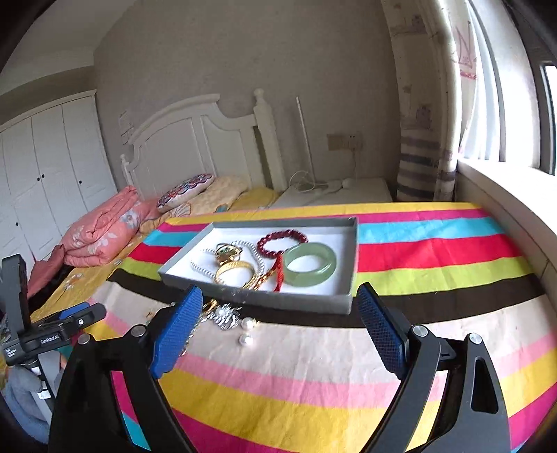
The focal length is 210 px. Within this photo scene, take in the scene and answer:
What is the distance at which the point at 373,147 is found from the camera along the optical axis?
37.32 inches

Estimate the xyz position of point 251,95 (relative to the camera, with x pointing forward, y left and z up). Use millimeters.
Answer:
(1010, 159, 743)

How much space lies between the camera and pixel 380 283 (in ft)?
0.77

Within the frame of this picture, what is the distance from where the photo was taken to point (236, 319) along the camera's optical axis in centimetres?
23.1

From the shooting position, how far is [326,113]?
94.4cm

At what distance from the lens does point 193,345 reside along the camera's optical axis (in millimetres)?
207

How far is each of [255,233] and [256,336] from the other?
0.736ft

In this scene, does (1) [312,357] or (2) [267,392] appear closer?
(2) [267,392]

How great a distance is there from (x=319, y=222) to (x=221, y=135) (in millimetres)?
1044

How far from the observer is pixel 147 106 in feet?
4.08

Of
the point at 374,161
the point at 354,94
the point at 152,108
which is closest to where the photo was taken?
the point at 354,94

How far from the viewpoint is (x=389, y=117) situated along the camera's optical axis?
0.84 m

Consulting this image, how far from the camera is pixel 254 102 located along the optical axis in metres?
1.03

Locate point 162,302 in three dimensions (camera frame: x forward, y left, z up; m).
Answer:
(0.284, 0.182, -0.112)

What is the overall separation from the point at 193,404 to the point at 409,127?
885 mm

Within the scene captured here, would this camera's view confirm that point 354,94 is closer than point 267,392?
No

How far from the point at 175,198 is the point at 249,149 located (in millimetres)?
481

